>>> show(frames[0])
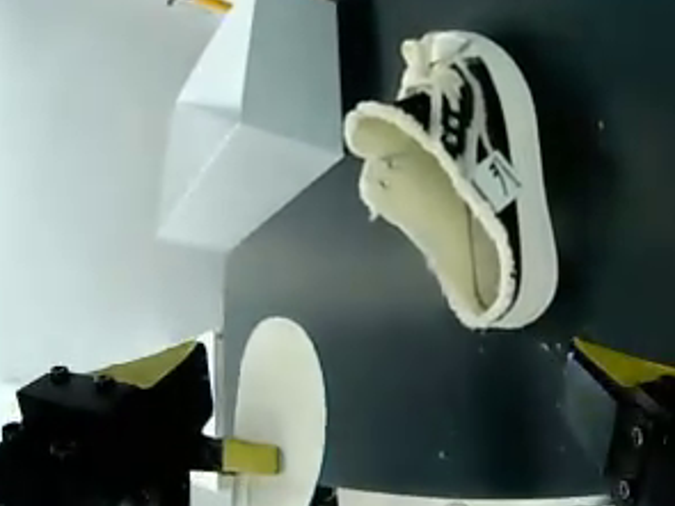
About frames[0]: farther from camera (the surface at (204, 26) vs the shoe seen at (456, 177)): the surface at (204, 26)
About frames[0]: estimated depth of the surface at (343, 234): 55.8 centimetres
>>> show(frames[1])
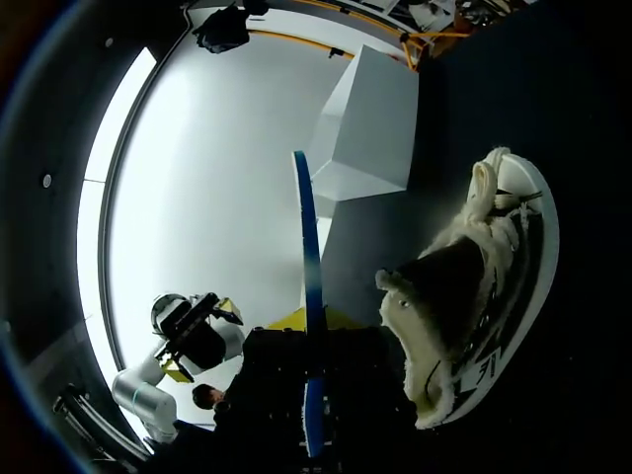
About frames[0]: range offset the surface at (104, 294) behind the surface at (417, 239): 112.1 centimetres
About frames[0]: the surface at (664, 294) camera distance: 24.5 centimetres
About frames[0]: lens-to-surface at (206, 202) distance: 68.3 centimetres
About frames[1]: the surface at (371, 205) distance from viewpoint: 44.4 centimetres
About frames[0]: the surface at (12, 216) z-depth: 134.0 centimetres
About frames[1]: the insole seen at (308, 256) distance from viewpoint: 9.8 centimetres
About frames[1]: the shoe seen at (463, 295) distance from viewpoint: 8.8 centimetres
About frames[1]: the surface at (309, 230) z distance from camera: 10.3 centimetres
